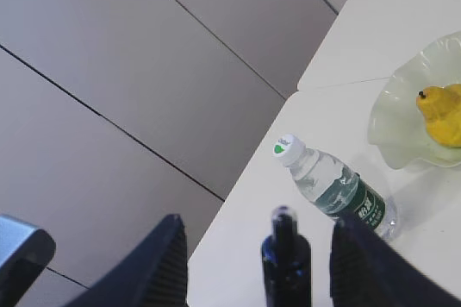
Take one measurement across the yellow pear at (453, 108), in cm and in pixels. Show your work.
Actual span: about 7.1 cm
Endpoints: (451, 85), (458, 146)
Span in pixels = sqrt((458 - 451)^2 + (146 - 85)^2) = 61 px
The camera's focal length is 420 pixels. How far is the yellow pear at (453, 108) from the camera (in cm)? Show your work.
Distance from the camera = focal length * actual span / span in pixels = 420 * 7.1 / 61 = 48.9 cm
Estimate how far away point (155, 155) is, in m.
1.14
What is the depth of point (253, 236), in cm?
72.4
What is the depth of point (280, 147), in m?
0.47
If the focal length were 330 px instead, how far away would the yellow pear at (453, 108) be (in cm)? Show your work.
Distance from the camera = focal length * actual span / span in pixels = 330 * 7.1 / 61 = 38.4 cm
